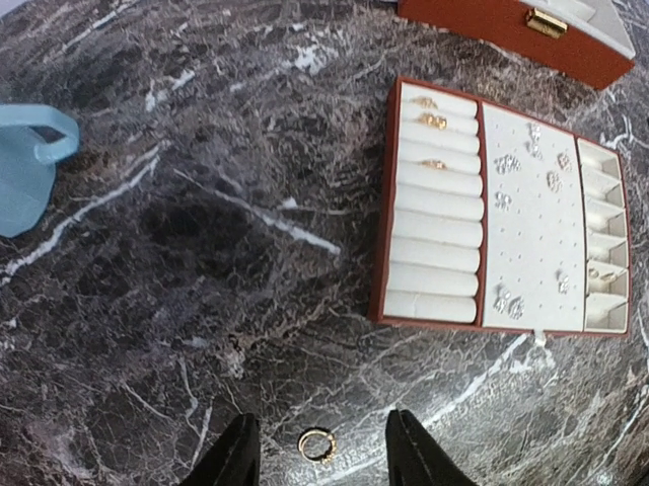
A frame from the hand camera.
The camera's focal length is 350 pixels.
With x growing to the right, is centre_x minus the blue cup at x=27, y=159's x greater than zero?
yes
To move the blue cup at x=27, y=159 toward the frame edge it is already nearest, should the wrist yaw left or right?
right
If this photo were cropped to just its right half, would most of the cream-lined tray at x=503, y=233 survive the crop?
yes
